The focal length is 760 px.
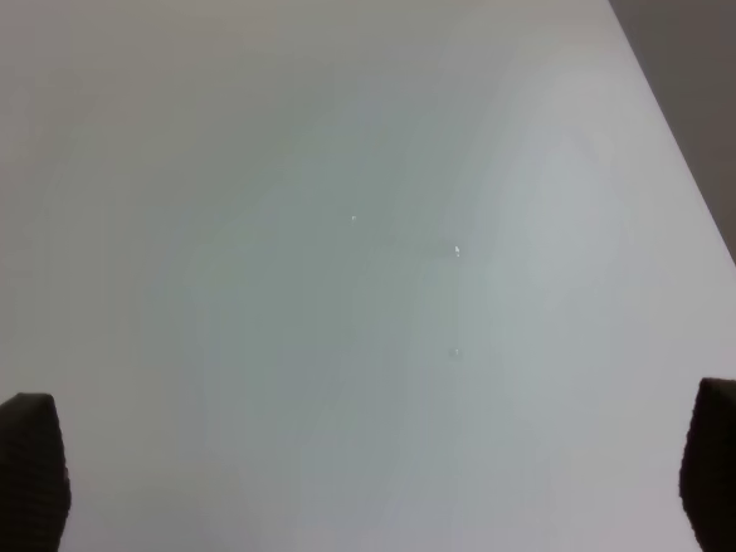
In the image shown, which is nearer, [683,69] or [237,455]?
[237,455]

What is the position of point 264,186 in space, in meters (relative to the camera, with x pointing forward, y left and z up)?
(0.448, 0.060, 0.052)

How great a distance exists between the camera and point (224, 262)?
410 millimetres

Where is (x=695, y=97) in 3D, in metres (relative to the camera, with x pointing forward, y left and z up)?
(0.807, -0.340, 0.186)

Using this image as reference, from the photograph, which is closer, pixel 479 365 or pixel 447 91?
pixel 479 365

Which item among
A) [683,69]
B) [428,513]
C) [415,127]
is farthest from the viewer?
[683,69]

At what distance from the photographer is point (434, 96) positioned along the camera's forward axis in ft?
1.678

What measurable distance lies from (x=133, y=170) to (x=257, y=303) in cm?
12.2

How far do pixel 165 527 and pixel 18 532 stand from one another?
233mm

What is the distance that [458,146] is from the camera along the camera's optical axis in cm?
48.2

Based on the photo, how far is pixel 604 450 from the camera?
358 millimetres

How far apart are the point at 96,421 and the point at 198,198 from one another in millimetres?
145

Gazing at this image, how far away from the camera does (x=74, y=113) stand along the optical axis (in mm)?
474

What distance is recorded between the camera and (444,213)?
17.52 inches

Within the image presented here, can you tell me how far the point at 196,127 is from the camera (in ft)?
1.558

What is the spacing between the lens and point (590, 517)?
0.338 meters

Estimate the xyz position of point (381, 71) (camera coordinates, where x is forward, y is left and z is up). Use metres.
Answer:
(0.525, -0.009, 0.141)

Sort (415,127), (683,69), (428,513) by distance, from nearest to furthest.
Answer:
(428,513), (415,127), (683,69)

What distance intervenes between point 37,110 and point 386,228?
9.08 inches

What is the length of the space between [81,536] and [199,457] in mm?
56

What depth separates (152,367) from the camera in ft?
1.203

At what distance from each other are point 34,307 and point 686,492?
0.338 meters

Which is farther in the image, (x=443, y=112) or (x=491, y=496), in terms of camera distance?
(x=443, y=112)
